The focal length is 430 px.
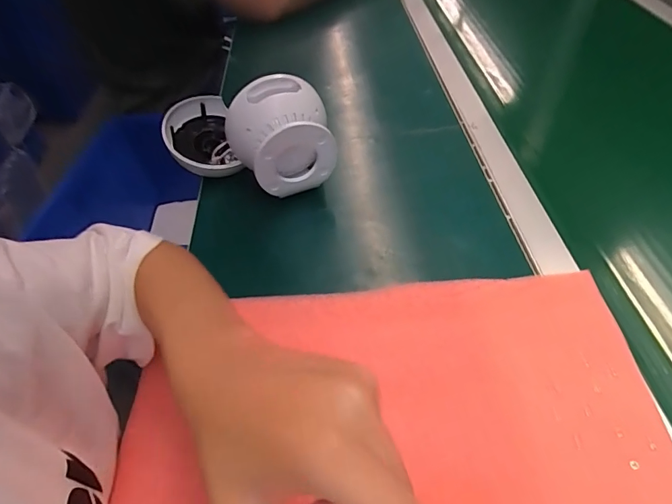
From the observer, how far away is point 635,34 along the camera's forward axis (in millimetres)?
1130

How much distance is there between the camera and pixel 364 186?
1.711ft

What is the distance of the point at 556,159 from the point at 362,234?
129.9cm

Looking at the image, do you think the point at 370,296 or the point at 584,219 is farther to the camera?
the point at 584,219

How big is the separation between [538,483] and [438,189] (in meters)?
0.331

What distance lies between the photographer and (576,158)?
1446mm

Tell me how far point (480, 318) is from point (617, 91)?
4.121ft

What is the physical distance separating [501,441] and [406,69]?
57.5cm

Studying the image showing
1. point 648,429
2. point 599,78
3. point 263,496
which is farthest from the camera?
point 599,78

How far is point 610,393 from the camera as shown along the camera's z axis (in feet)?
1.061

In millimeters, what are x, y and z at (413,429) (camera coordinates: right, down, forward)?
(58, 134, 323)

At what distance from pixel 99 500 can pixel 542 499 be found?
0.914 feet

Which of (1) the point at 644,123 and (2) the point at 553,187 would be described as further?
(2) the point at 553,187

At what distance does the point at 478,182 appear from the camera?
0.520 meters

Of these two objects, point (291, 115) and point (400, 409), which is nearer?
point (400, 409)

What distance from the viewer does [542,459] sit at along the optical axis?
0.997ft

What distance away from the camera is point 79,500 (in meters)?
0.230

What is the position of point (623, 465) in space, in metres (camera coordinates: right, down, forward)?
(0.195, 0.145, 0.291)

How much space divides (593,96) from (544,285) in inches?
47.92

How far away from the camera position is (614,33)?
3.740 ft

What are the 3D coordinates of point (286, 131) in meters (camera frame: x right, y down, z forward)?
(-0.049, -0.120, 0.427)

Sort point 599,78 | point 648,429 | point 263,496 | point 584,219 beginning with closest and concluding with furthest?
point 263,496 < point 648,429 < point 599,78 < point 584,219

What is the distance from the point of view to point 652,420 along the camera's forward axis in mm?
308
